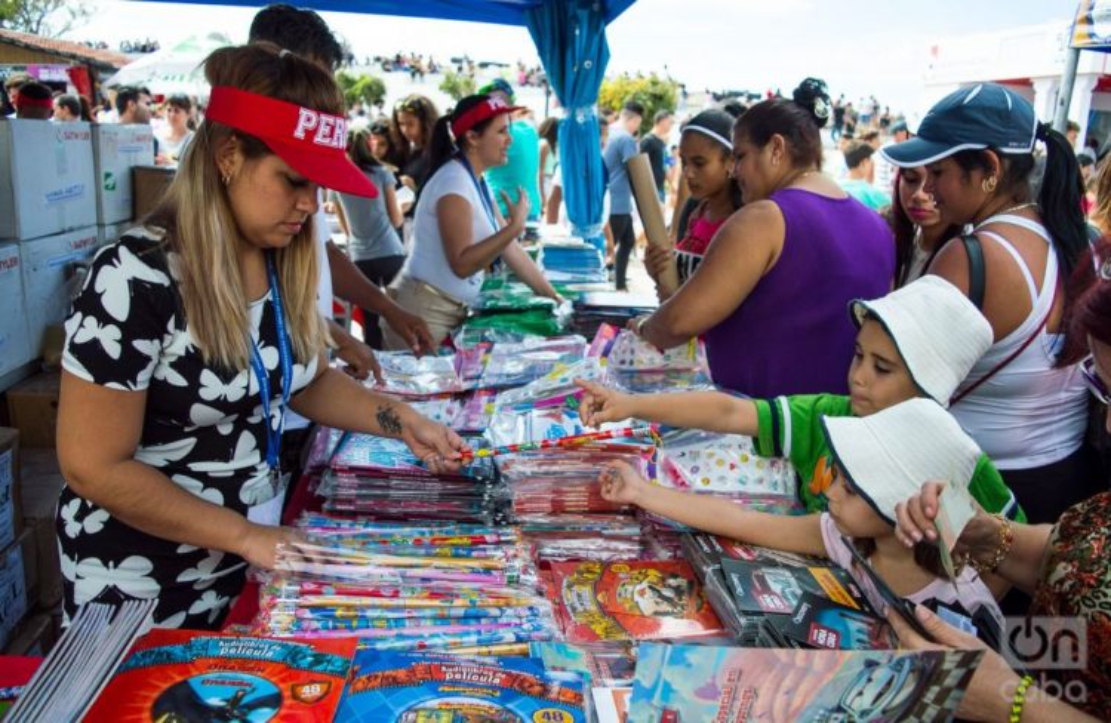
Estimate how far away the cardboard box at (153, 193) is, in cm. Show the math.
Edge pixels: (140, 166), (140, 220)
Actual span ≈ 26.3 cm
Apparent span = 220 − 166 = 54 px
Focal length ≈ 800 px
Distance from the camera = focal length × actual span ÷ apparent span = 800 × 26.3 ÷ 54 = 389.6 cm
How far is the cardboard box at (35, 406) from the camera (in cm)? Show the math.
Edge pixels: (38, 373), (35, 448)
Actual span ≈ 28.7 cm
Apparent span = √((38 − 35)² + (448 − 373)²) = 75 px
Distance from the camera = focal length × actual span ÷ apparent span = 800 × 28.7 ÷ 75 = 306.1 cm
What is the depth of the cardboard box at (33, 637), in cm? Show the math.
Edge pixels: (0, 654), (59, 616)
Actual span ≈ 22.5 cm
Apparent span = √((59 − 0)² + (654 − 616)²) = 70 px
Distance from the camera = focal length × actual span ÷ apparent span = 800 × 22.5 ÷ 70 = 257.1 cm
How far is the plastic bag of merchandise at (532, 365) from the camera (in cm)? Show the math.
Edge pixels: (482, 369), (587, 346)
Actual span ≈ 32.2 cm
Apparent span = √((587 − 482)² + (369 − 346)²) = 107 px
Distance from the camera = focal length × actual span ÷ apparent span = 800 × 32.2 ÷ 107 = 240.7 cm
